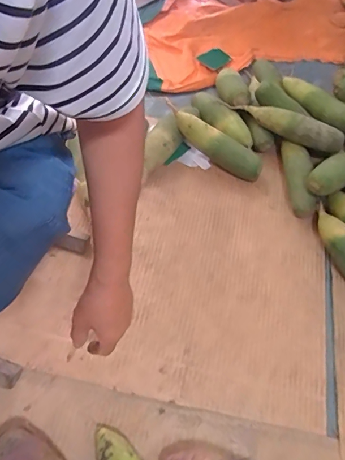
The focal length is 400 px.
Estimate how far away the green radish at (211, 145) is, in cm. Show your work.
Edges: (173, 114), (261, 169)
Actual size ≈ 20.7 cm
Size in pixels = √((261 − 173)² + (169 − 114)²) = 104 px
Distance from the camera = focal length × actual size / size in pixels = 400 × 20.7 / 104 = 79.6 cm
